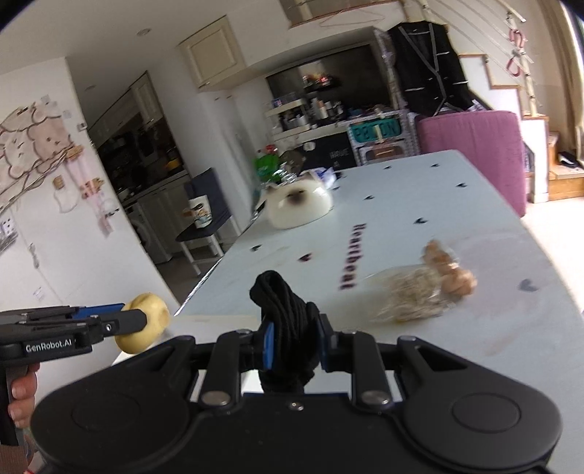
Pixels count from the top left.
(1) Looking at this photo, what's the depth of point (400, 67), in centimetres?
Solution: Approximately 135.2 cm.
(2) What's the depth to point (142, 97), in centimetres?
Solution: Approximately 194.6 cm.
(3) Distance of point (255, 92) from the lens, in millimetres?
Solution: Approximately 2173 mm.
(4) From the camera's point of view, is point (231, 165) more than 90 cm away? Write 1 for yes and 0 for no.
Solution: 1
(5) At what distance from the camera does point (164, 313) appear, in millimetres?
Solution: Approximately 232 mm.
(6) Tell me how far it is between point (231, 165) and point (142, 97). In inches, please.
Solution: Approximately 46.6 in.
